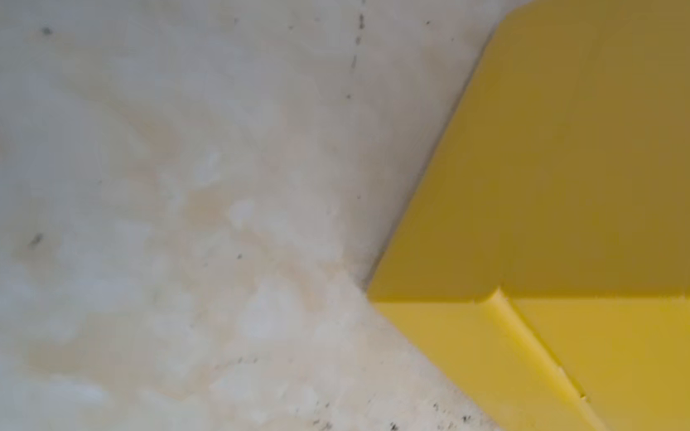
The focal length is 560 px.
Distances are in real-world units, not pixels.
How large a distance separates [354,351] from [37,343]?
0.114m

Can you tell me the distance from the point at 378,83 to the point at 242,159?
80 mm

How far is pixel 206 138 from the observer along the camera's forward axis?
214 mm

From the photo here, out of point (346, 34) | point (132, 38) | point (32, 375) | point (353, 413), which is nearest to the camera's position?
point (32, 375)

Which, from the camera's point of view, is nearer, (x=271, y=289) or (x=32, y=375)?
(x=32, y=375)

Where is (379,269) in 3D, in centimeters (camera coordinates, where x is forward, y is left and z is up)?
(24.9, -1.7, -2.4)

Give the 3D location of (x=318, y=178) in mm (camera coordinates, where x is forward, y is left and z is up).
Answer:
(242, 9, 12)

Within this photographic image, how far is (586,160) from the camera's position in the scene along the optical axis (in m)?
0.200

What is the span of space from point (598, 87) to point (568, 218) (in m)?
0.066

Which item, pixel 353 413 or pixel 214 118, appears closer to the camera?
pixel 214 118

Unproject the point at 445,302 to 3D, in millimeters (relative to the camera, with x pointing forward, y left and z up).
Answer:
(206, -39, -31)

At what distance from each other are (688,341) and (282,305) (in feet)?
0.482

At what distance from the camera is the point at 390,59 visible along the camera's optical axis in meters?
0.274

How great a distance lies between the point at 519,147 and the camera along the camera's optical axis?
235 millimetres

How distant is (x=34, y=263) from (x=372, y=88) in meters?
0.148

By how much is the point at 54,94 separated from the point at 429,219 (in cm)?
13.6

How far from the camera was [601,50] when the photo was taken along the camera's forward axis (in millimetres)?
239

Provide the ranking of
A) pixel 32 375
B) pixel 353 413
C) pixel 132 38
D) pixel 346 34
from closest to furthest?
pixel 32 375 → pixel 132 38 → pixel 353 413 → pixel 346 34

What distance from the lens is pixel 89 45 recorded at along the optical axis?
0.196 m

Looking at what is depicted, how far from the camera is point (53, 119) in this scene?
18.7cm

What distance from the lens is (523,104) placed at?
254mm

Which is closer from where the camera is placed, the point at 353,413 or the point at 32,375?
the point at 32,375

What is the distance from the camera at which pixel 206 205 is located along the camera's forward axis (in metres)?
0.211
